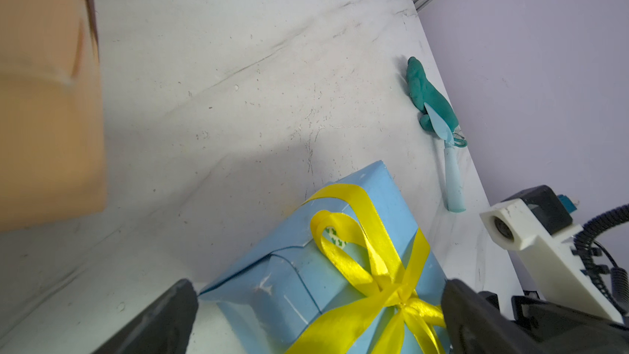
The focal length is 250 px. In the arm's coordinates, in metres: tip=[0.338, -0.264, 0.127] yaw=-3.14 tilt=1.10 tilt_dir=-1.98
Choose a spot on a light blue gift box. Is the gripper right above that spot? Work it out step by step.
Light blue gift box: at (282, 286)
Where the gripper would land: (280, 293)
Error right in the image ≈ 0.001 m
Error up in the image ≈ 0.003 m
Image right, in the arm's axes = (cos(yaw), sin(yaw)) = (cos(-3.14), sin(-3.14)) = (-1.000, -0.002)
Image up, in the arm's axes = (-sin(yaw), cos(yaw)) = (0.002, -1.000)
Move = error right × image right + error up × image up = 0.001 × (-1.000, -0.002) + 0.003 × (0.002, -1.000) = (-0.001, -0.003) m
New position = tip + move = (0.338, -0.264) + (-0.001, -0.003) = (0.337, -0.267) m
Distance to move = √((-0.001)² + (-0.003)²) = 0.003 m
Lined up (within 0.02 m)? 0.003 < 0.02, so yes
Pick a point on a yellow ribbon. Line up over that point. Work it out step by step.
Yellow ribbon: at (386, 286)
Where the gripper would land: (280, 293)
Error right in the image ≈ 0.067 m
Error up in the image ≈ 0.004 m
Image right, in the arm's axes = (cos(yaw), sin(yaw)) = (cos(-3.14), sin(-3.14)) = (-1.000, -0.002)
Image up, in the arm's axes = (-sin(yaw), cos(yaw)) = (0.002, -1.000)
Move = error right × image right + error up × image up = 0.067 × (-1.000, -0.002) + 0.004 × (0.002, -1.000) = (-0.067, -0.004) m
New position = tip + move = (0.338, -0.264) + (-0.067, -0.004) = (0.271, -0.268) m
Distance to move = √((-0.067)² + (-0.004)²) = 0.067 m
Already lined up (within 0.02 m)? 0.067 ≥ 0.02, so no
